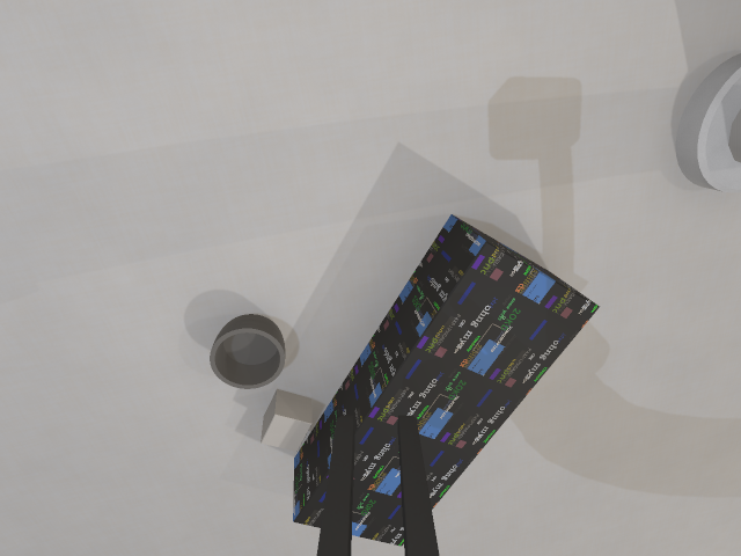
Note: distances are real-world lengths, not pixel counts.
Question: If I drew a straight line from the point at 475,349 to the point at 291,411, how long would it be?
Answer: 14.1 cm.

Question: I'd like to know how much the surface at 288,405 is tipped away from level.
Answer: 90 degrees.

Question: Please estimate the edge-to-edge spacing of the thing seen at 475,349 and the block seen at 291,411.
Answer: 1.3 cm.

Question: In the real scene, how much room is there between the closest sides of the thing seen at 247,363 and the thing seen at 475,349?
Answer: 5.4 cm.

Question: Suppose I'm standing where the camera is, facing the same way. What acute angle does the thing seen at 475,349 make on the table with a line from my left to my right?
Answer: 60 degrees.

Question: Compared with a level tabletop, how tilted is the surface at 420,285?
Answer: 90 degrees.

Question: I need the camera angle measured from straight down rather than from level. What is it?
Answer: 26 degrees.

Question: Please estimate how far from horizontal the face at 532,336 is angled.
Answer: 0 degrees.

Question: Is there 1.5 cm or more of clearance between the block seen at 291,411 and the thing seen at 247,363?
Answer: Yep.

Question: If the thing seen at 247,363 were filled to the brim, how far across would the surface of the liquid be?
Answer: 4.2 cm.

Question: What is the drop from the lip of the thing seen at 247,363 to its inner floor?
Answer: 2.1 cm.

